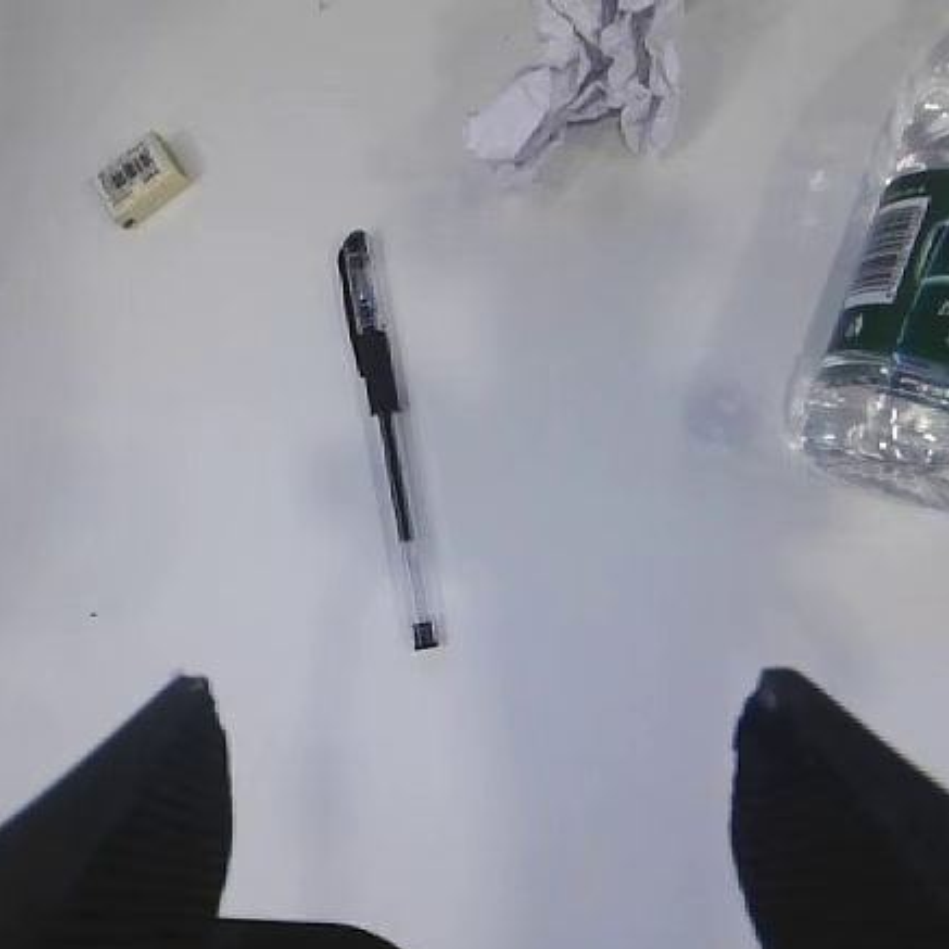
From the paper at x=589, y=74 to the eraser at x=144, y=179: what is the 3D move in camera-relative left/right, up/down and forward/back?

Left: 6.4 in, down: 0.5 in, forward: 2.7 in

Is the eraser under 0.7 in across?

No

